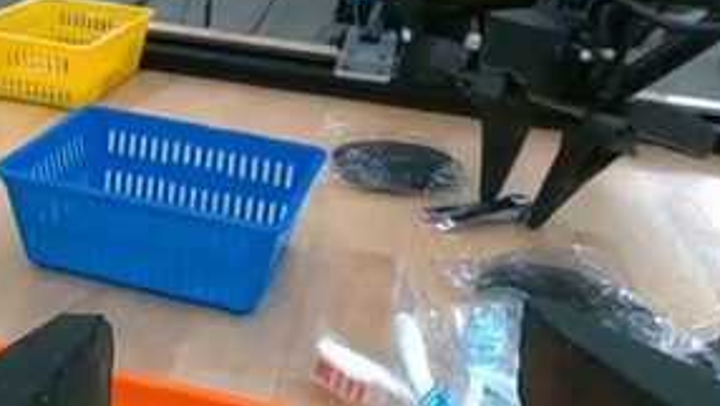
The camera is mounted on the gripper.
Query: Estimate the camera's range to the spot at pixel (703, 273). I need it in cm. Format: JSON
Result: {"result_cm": 53}
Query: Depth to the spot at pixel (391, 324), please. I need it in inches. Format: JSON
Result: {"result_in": 17}
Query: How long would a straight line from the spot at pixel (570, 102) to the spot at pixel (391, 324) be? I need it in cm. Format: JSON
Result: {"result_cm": 18}
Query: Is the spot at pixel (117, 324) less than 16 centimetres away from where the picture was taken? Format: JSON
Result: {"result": false}
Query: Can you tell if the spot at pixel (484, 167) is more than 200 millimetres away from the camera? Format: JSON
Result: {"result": true}
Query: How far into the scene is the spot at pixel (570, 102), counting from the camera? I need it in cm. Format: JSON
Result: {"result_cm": 51}
